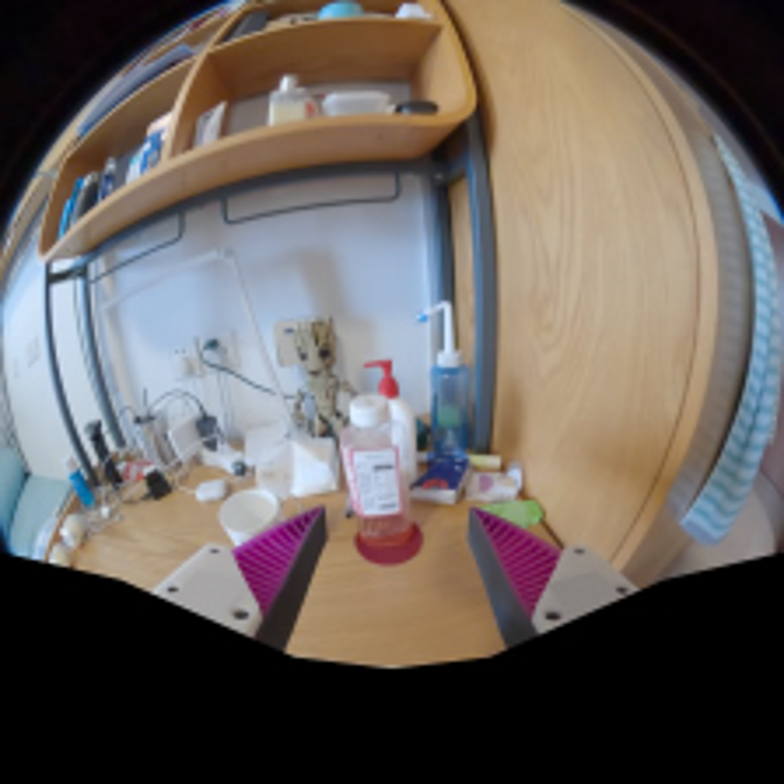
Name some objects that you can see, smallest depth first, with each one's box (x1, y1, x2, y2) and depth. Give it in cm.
1. clear plastic bottle: [340, 396, 416, 546]; 29.7 cm
2. white cup: [220, 490, 280, 546]; 30.6 cm
3. red round coaster: [354, 525, 424, 564]; 33.6 cm
4. green packet: [483, 500, 542, 528]; 35.8 cm
5. black power adapter: [144, 466, 172, 500]; 42.0 cm
6. white computer mouse: [196, 480, 228, 500]; 42.6 cm
7. white tissue pack: [290, 438, 340, 497]; 43.1 cm
8. blue irrigator bottle: [416, 301, 469, 458]; 47.2 cm
9. black power adapter: [196, 413, 220, 452]; 50.9 cm

